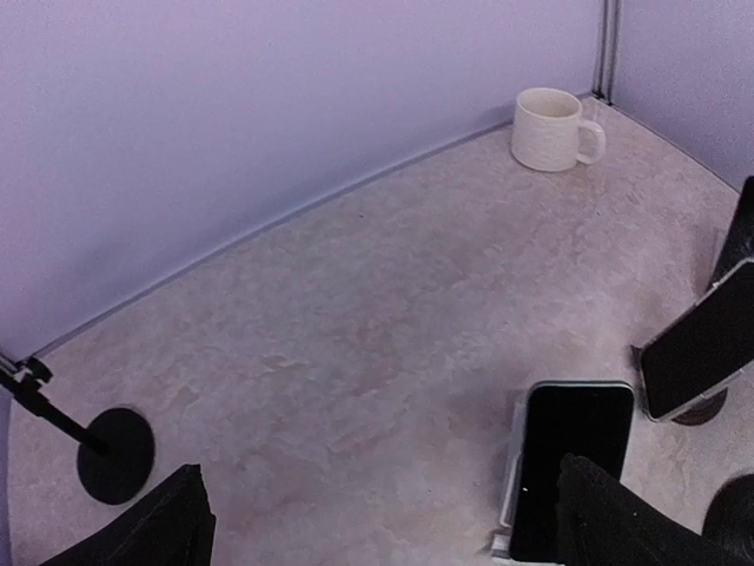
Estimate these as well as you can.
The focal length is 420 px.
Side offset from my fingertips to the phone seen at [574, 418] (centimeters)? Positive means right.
12.0

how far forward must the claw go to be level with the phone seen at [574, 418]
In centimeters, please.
10.6

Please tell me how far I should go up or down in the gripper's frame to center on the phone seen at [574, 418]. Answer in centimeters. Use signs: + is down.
8.7

